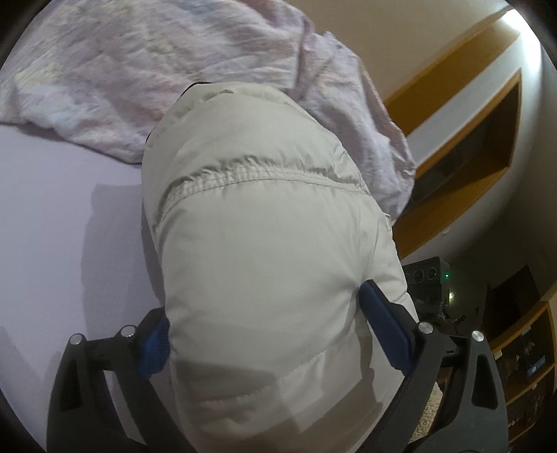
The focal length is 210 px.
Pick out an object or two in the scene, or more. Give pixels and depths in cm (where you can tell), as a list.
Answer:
- smooth lilac sheet (52, 227)
- crumpled pink blanket (139, 70): 16.1 cm

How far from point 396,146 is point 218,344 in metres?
0.595

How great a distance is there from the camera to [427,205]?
148.9 centimetres

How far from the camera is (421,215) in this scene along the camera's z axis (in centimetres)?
151.8

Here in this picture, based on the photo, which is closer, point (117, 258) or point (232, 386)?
point (232, 386)

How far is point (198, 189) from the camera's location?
89 mm

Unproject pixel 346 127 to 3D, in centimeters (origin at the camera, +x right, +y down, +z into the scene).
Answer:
(13.4, -19.6, 37.0)

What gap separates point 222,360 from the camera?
7.0cm

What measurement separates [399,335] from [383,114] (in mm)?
507

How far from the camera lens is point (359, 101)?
36.0cm

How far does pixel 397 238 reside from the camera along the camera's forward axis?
64.39 inches

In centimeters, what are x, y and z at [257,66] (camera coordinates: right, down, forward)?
(-2.9, -23.7, 24.9)

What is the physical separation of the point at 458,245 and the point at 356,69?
2.868 m

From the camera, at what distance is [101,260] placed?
143 mm

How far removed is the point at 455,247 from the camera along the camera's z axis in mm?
2074

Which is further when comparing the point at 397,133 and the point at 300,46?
the point at 397,133

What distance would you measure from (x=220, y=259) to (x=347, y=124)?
0.389 metres

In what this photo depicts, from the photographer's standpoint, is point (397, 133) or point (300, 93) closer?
point (300, 93)
